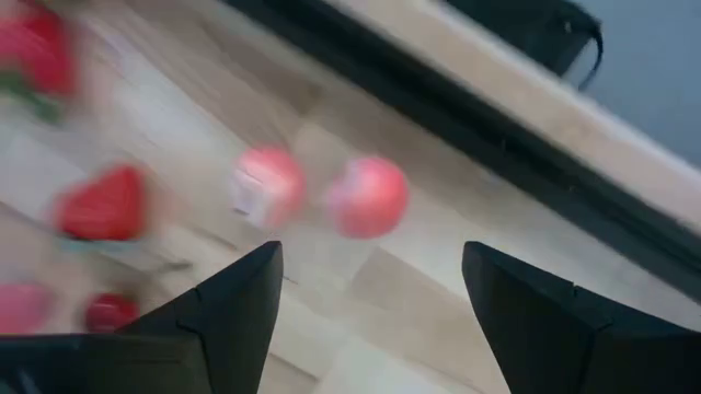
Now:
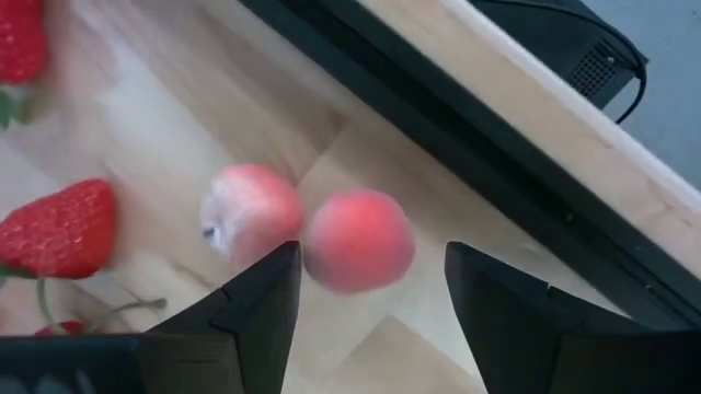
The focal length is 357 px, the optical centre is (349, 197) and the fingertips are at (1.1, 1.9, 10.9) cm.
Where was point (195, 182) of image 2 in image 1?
[206, 159]
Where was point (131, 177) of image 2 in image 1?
[153, 161]
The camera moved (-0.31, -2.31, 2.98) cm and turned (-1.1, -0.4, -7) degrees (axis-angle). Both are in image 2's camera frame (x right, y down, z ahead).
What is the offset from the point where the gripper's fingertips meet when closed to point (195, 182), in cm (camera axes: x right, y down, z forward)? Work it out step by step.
Same point in image 1: (206, 159)
Lens distortion: small
With the camera's turn undone = (206, 159) rotated by (1.1, 0.4, 7) degrees = (215, 135)
Parallax in y = 135 - 182 = -47 px
Pixels from centre = 135 - 197 = -62 px
Depth = (focal length · move down - pixels from centre · move ahead) / parallax = (357 · (-2.31) - (-62) · 2.98) / (-47) = (-824.67 - (-184.76)) / (-47) = -639.91 / (-47) = 13.6 cm
Right of the camera = (x - centre x) · depth / focal length = (195 - 349) · 13.6 / 357 = -5.9 cm
Down from the camera = (y - centre y) · depth / focal length = (182 - 197) · 13.6 / 357 = -0.6 cm
From the fingertips = (right, down, depth) - fingertips = (-5.9, -0.6, 13.6) - (1.1, 1.9, 10.9) = (-7.0, -2.5, 2.7) cm
Would the fingertips close on that exact spot? no
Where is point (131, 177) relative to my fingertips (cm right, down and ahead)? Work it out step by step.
Same point in image 1: (153, 161)
Lens distortion: small
With the camera's turn undone = (153, 161) rotated by (1.1, 0.4, 7) degrees = (162, 131)
Parallax in y = 131 - 177 = -46 px
Pixels from centre = 131 - 197 = -66 px
Depth = (focal length · move down - pixels from centre · move ahead) / parallax = (357 · (-2.31) - (-66) · 2.98) / (-46) = (-824.67 - (-196.68)) / (-46) = -627.99 / (-46) = 13.7 cm
Right of the camera = (x - centre x) · depth / focal length = (131 - 349) · 13.7 / 357 = -8.4 cm
Down from the camera = (y - centre y) · depth / focal length = (177 - 197) · 13.7 / 357 = -0.8 cm
From the fingertips = (right, down, depth) - fingertips = (-8.4, -0.8, 13.7) - (1.1, 1.9, 10.9) = (-9.5, -2.7, 2.8) cm
Would the fingertips close on that exact spot? no
